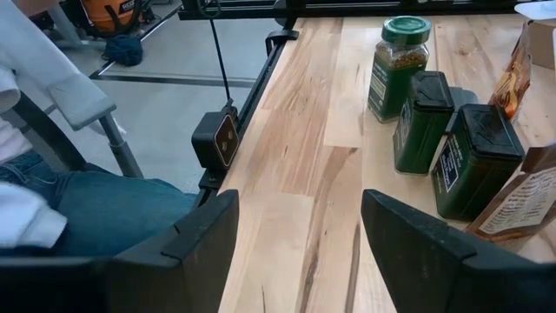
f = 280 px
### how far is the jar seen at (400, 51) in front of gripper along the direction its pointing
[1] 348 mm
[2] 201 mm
2

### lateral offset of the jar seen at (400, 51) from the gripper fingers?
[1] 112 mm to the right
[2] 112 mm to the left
1

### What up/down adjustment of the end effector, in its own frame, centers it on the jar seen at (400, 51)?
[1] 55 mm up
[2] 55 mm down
1

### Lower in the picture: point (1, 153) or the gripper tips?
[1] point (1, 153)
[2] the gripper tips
2

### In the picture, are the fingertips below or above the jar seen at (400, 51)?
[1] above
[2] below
2

